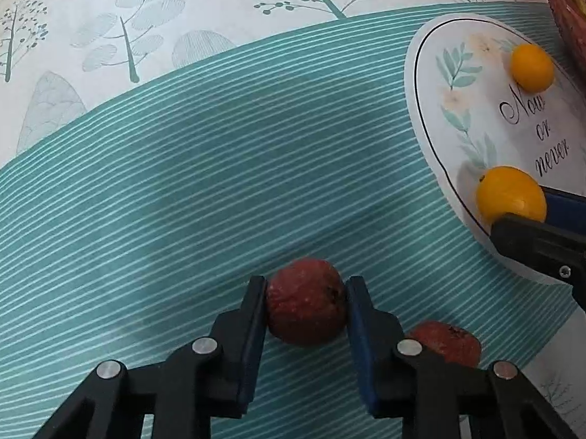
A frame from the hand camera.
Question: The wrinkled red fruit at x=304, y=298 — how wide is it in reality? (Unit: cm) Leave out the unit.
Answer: 2.6

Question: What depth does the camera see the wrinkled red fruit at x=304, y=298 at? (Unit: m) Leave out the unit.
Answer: 0.101

